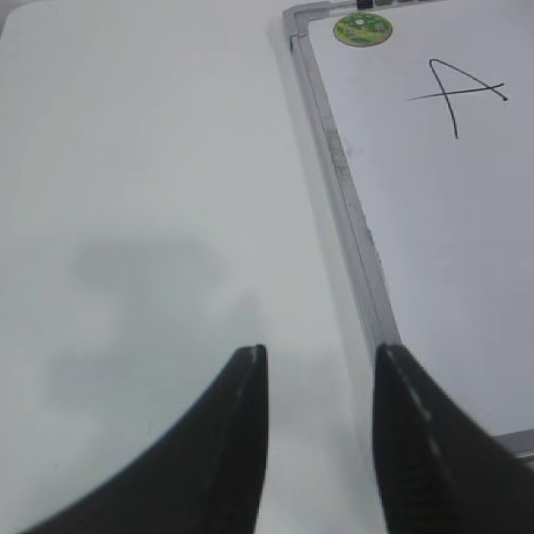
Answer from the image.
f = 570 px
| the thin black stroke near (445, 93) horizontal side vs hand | right |
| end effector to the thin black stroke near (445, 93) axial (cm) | 41.2 |
